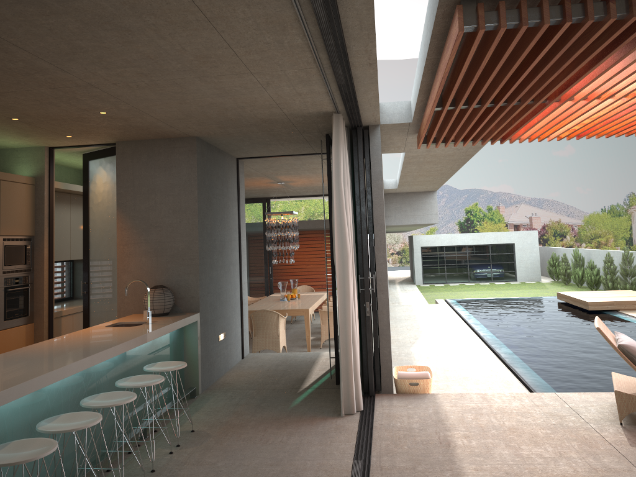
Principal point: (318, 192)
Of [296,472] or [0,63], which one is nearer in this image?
[0,63]

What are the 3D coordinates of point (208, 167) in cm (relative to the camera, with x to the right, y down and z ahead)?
(-137, -31, 689)

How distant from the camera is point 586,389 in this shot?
22.7 ft

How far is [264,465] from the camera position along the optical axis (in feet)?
13.5

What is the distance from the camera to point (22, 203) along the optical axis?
6.44m

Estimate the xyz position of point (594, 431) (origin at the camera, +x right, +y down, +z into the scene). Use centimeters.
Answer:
(232, 200, 459)

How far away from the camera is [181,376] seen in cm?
610

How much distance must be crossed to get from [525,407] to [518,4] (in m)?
3.98

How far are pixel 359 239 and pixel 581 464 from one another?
2958 millimetres

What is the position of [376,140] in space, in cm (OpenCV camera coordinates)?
(66, -59, 621)

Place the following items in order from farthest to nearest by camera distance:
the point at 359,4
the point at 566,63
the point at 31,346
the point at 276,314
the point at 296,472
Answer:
the point at 276,314
the point at 31,346
the point at 296,472
the point at 566,63
the point at 359,4

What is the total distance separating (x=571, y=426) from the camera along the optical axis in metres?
4.74

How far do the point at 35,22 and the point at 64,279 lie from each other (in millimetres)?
6349

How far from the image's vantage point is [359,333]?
249 inches

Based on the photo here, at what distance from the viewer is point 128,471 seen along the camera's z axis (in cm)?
411

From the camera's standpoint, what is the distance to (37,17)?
3.03 m

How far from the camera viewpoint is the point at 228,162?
7.80 metres

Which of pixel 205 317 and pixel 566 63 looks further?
pixel 205 317

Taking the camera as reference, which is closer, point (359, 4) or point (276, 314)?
point (359, 4)

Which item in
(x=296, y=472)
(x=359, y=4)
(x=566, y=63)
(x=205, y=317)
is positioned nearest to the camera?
(x=359, y=4)

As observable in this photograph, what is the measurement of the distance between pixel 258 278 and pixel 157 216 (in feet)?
30.1

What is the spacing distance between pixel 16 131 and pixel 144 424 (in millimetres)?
3337

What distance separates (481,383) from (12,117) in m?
6.41
